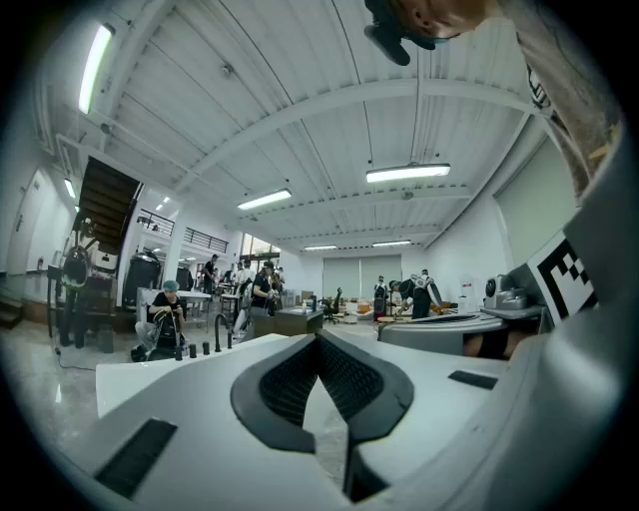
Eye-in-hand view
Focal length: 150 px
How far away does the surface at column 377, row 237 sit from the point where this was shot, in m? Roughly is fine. 4.14 meters.
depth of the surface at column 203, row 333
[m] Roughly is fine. 2.23 meters.
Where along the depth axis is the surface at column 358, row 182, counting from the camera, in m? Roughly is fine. 2.31 meters.
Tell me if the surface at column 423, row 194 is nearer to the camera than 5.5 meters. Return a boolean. True
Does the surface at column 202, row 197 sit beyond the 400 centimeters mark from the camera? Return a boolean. False
